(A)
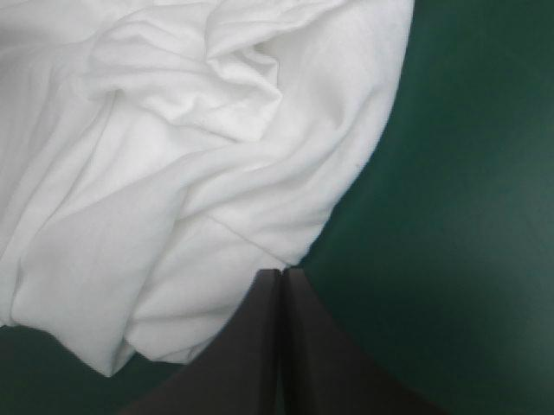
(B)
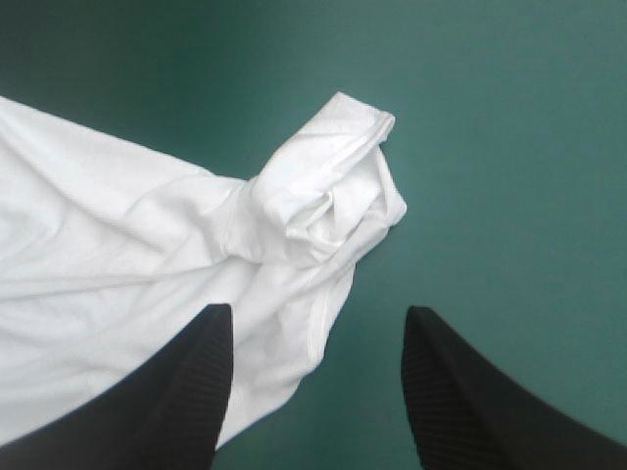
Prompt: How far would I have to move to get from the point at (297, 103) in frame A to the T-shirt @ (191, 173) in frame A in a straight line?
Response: 1.8 in

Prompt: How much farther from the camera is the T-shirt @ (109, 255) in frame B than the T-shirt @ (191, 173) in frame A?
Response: 7.9 in

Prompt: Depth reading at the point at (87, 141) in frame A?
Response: 6.3 in

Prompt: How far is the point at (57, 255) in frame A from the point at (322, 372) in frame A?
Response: 4.5 in

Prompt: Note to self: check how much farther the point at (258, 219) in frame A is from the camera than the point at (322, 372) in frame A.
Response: 2.9 in

